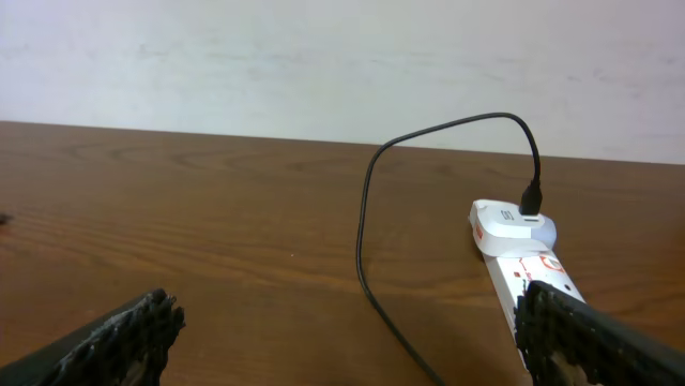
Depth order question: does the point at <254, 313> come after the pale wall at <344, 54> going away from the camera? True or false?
false
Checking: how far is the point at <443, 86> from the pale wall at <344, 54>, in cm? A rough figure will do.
17 centimeters
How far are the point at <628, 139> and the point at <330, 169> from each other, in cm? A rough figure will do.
49 centimeters
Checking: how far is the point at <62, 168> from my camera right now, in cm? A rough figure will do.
54 centimeters
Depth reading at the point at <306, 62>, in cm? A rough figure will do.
56 centimeters
